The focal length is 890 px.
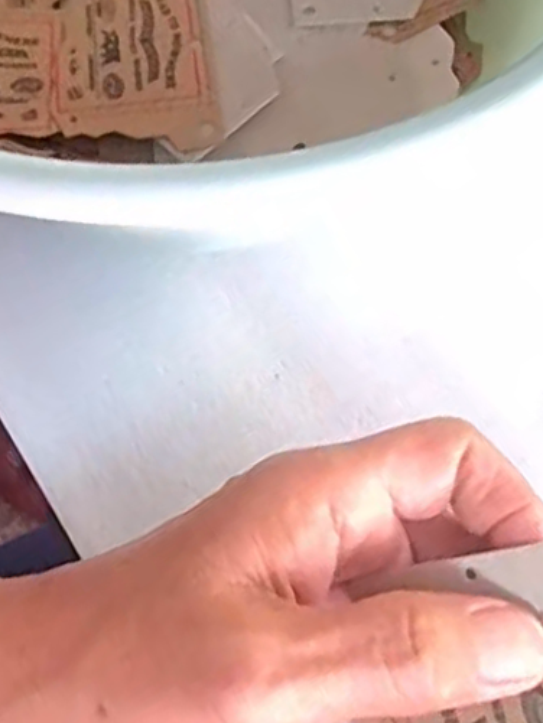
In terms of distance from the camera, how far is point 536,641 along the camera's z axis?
203 mm

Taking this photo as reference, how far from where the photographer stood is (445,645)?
0.191 m

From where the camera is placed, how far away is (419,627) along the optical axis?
0.190 meters

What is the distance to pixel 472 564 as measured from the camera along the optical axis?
21.4 centimetres

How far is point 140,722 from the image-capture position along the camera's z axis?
187 mm

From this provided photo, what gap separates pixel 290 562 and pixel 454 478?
0.044 m

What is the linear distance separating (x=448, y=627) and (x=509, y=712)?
30 mm

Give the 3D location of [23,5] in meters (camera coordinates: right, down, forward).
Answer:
(-0.090, -0.130, 0.301)

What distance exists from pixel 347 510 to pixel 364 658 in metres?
0.033

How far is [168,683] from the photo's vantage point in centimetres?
18.6

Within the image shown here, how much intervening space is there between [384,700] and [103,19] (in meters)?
0.230

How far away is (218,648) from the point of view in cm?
18.4

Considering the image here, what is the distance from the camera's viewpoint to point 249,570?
199 mm

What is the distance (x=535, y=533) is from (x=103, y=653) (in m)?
0.098

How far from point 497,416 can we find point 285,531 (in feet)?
0.359

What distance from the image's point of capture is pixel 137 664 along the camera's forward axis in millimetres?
189

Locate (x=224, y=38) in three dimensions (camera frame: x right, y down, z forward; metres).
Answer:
(-0.016, -0.111, 0.294)

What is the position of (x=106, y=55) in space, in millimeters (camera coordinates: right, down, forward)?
(-57, -105, 290)
